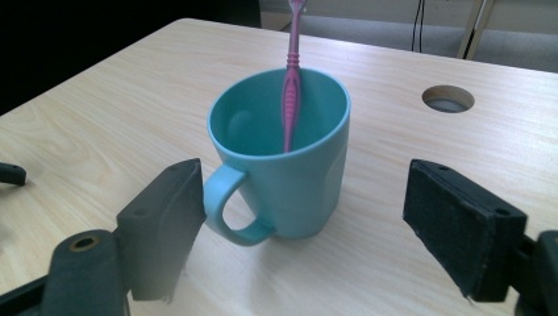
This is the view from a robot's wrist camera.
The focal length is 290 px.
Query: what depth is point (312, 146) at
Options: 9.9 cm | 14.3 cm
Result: 14.3 cm
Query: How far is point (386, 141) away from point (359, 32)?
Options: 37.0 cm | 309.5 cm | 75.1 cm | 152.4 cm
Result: 152.4 cm
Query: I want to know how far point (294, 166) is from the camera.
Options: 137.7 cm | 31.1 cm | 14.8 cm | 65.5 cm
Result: 14.8 cm
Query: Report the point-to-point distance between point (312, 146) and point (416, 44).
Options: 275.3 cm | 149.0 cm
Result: 149.0 cm
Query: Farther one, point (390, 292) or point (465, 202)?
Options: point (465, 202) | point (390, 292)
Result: point (390, 292)
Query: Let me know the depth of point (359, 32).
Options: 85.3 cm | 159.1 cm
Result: 159.1 cm
